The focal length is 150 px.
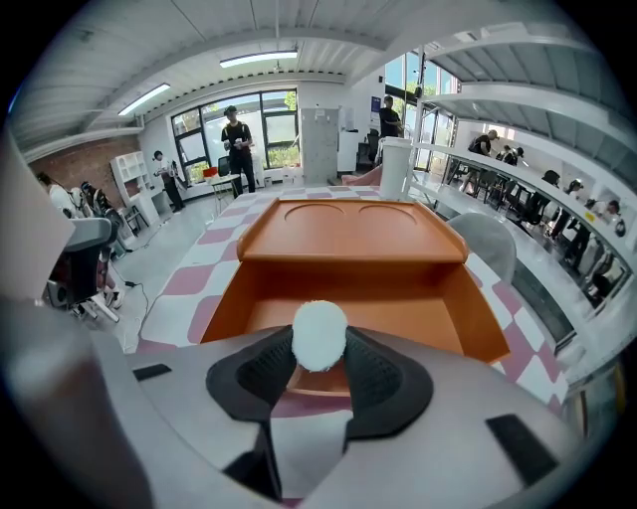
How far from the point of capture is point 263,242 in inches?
5.91

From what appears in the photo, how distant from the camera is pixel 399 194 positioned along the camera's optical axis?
0.419 metres

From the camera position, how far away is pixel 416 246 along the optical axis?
14.0 cm

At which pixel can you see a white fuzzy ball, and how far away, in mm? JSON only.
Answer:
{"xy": [318, 336], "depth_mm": 88}

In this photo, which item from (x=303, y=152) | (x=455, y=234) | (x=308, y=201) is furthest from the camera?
(x=303, y=152)

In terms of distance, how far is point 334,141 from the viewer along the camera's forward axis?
3.222 metres

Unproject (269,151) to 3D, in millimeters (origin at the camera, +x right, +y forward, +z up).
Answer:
(-1448, 3600, 2846)

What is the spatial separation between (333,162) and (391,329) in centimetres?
419.3

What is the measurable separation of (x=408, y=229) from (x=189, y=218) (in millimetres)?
3839

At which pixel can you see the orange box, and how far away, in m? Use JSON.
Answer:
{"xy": [354, 288], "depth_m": 0.180}

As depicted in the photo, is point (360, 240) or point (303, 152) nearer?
point (360, 240)

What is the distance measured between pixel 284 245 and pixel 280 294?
0.228 ft

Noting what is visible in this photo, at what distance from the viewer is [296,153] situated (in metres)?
3.765

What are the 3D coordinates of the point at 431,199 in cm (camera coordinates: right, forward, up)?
(137.2, 156.4, 67.4)

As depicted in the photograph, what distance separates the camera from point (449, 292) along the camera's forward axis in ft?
0.475

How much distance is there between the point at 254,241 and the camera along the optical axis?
151 millimetres

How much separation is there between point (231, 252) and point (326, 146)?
158.61 inches

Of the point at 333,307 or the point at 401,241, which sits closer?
the point at 333,307

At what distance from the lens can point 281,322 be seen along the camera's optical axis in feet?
0.502
